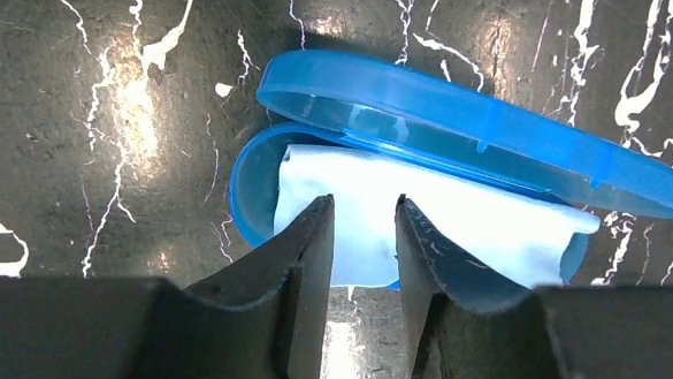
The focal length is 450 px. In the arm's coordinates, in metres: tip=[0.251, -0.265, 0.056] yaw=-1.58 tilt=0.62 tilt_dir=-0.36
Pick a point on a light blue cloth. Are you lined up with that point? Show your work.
Light blue cloth: pixel (520, 235)
Spot straight below the gripper: (346, 178)
Gap right in the image ≈ 0.081 m
Gap up in the image ≈ -0.033 m
Image right, in the arm's axes = (cos(yaw), sin(yaw)) = (cos(-1.58), sin(-1.58)) = (-0.009, -1.000)
Image up, in the arm's axes = (-sin(yaw), cos(yaw)) = (1.000, -0.009)
Move = gap right × image right + gap up × image up = 0.081 × (-0.009, -1.000) + (-0.033) × (1.000, -0.009) = (-0.034, -0.081) m
Target = tip + move = (0.251, -0.265) + (-0.034, -0.081) = (0.217, -0.346) m
Distance to move = √((-0.034)² + (-0.081)²) = 0.088 m
Lined up (within 0.02 m)? 0.088 ≥ 0.02, so no
